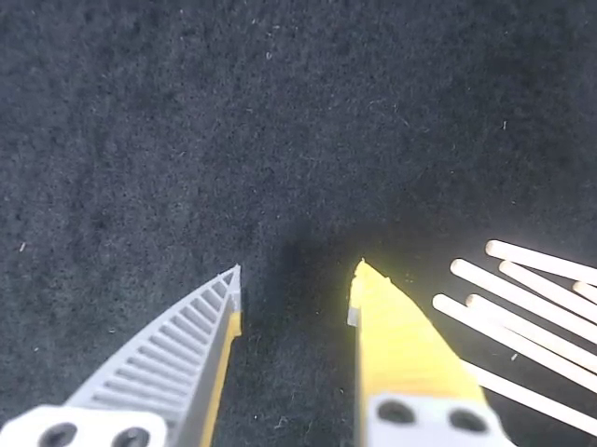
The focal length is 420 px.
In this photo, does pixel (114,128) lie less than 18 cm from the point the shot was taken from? Yes.
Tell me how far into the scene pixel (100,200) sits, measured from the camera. 13.7 cm.
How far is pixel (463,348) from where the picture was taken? 14.8 cm.
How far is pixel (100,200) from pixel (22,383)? 6.8 cm.
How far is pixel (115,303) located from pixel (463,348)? 11.9 cm.
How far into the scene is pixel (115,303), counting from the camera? 14.1 cm.
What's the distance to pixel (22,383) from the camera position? 14.3 cm.
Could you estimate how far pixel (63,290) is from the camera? 14.0 cm.
